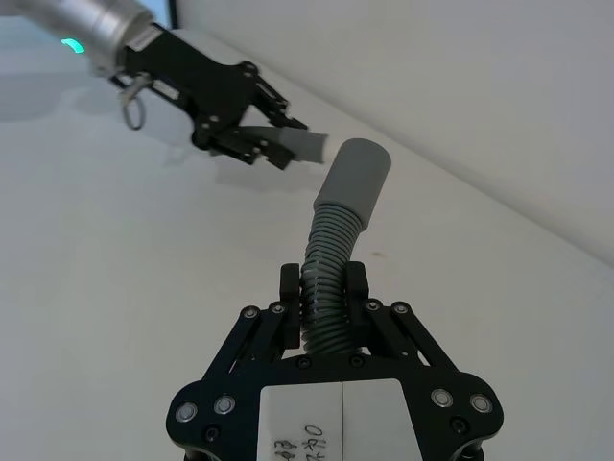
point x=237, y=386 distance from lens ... 11 centimetres.
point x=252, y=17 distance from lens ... 52 centimetres.
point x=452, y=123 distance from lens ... 38 centimetres.
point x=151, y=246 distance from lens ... 30 centimetres.
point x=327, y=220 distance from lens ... 17 centimetres.
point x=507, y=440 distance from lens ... 21 centimetres.
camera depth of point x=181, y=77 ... 27 centimetres.
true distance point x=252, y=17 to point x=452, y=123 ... 32 centimetres.
